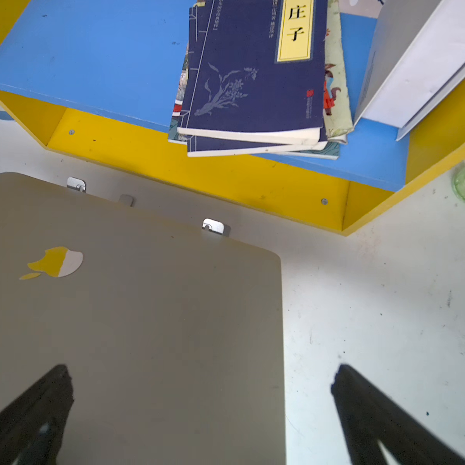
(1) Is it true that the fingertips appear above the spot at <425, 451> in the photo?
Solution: yes
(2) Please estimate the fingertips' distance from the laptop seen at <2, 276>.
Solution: 14.6 cm
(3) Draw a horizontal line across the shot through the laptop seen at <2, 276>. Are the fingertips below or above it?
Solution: below
